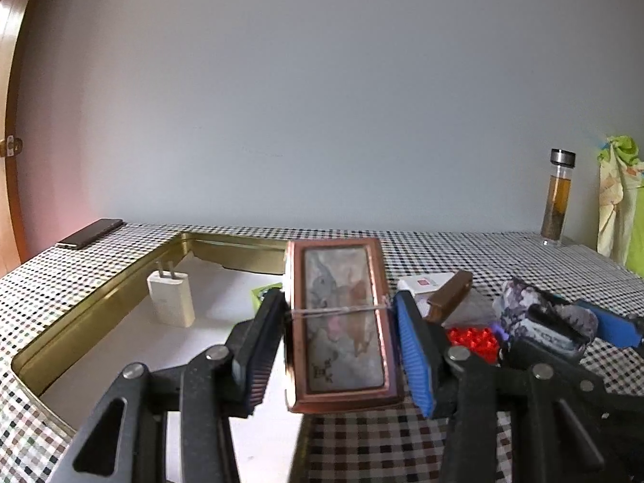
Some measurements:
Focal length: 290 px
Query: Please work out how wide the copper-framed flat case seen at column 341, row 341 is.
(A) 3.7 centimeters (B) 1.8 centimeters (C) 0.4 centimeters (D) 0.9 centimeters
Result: (A) 3.7 centimeters
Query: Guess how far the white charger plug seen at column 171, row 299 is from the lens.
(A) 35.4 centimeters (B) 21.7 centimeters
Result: (B) 21.7 centimeters
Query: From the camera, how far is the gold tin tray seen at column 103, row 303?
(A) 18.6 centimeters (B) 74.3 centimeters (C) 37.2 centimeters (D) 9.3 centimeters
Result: (A) 18.6 centimeters
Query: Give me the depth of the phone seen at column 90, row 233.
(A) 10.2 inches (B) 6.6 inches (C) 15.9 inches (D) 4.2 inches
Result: (C) 15.9 inches
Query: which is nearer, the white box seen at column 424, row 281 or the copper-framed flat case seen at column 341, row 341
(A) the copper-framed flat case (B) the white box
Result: (A) the copper-framed flat case
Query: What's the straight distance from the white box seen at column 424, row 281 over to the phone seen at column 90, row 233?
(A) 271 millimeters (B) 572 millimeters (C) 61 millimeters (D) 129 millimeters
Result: (B) 572 millimeters
